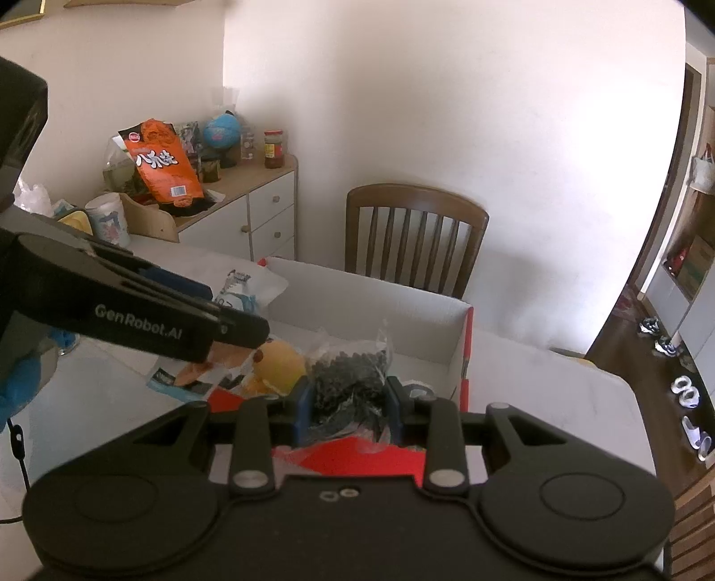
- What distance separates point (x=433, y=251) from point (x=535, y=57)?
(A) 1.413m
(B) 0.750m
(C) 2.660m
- B
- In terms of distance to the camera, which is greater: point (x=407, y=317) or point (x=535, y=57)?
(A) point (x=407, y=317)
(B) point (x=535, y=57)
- B
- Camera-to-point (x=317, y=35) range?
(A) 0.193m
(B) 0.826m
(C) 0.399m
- B
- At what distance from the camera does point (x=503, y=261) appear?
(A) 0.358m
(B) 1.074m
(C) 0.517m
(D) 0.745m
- B
